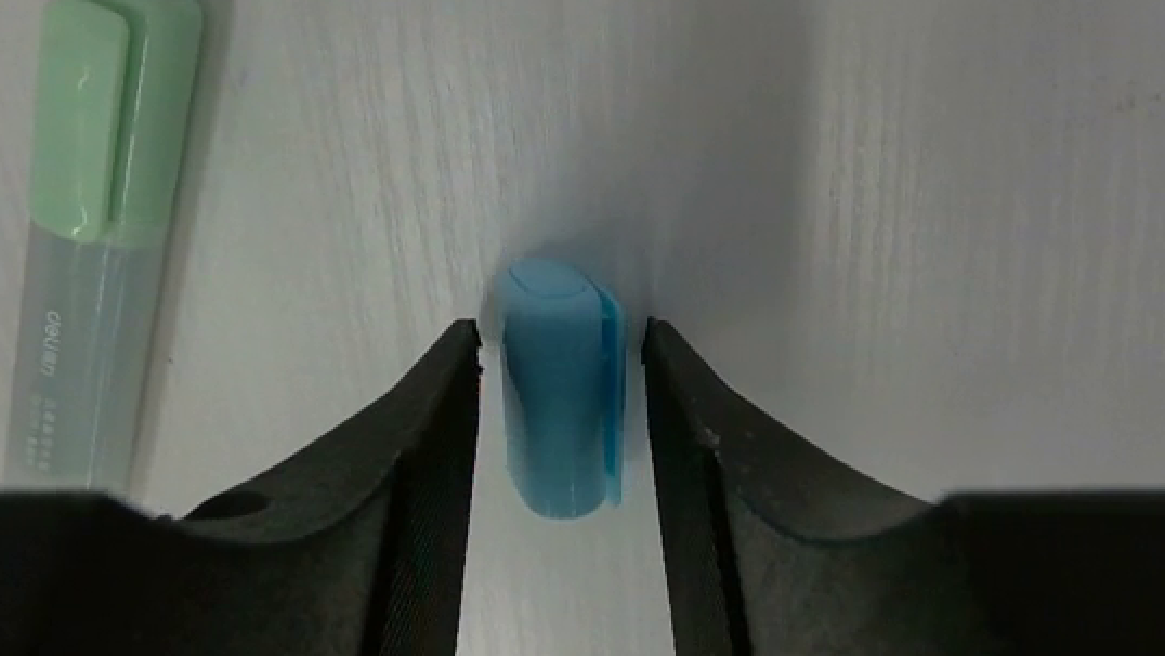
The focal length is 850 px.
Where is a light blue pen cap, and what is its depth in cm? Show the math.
Pixel: (564, 325)
Edges: (559, 263), (572, 516)
Apparent span = sqrt((572 - 559)**2 + (516 - 263)**2) = 253 px
Physical span ~ 4.3 cm
Distance = focal length * physical span / apparent span = 850 * 4.3 / 253 = 14.4 cm
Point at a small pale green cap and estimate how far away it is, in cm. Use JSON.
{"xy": [122, 33], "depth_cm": 13.2}
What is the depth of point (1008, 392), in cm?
14.6
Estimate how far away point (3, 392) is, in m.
0.18
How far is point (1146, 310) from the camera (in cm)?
13.9
